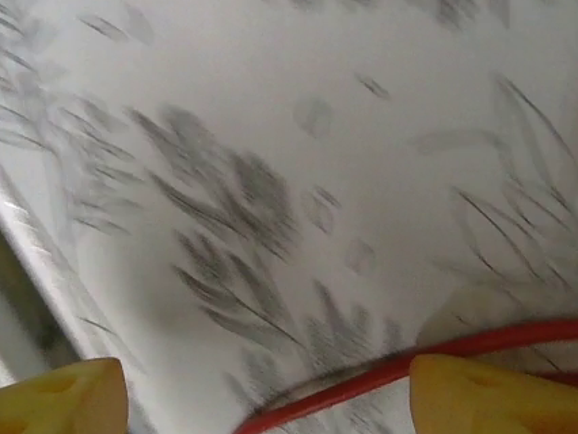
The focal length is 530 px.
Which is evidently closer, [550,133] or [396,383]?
[550,133]

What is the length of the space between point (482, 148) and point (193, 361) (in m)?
0.067

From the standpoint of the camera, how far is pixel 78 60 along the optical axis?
0.259 feet

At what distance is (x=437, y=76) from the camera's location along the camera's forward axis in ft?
0.232

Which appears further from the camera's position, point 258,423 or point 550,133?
point 258,423

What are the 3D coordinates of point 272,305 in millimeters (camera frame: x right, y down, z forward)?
(-3, 16, 95)

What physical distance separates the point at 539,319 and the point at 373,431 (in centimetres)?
3.9

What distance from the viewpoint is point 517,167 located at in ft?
0.246

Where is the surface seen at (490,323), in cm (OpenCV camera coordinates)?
(3.3, 1.7, 8.8)

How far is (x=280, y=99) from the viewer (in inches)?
3.00

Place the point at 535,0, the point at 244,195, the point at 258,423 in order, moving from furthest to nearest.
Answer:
the point at 258,423 → the point at 244,195 → the point at 535,0

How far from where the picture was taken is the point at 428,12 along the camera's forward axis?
67 millimetres

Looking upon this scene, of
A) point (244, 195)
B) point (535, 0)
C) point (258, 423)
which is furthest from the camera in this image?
point (258, 423)

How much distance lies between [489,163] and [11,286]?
0.096 meters

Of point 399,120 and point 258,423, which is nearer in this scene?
point 399,120

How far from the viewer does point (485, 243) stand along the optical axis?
8.2cm

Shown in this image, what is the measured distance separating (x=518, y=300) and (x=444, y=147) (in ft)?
0.094

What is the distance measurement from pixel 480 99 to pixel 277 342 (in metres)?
0.055

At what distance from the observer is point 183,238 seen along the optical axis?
0.091m

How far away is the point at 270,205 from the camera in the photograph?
0.280 ft

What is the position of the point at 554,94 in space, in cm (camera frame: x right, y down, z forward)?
(3.5, -1.6, 6.9)

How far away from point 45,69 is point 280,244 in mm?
47

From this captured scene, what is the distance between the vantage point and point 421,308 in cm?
8.9
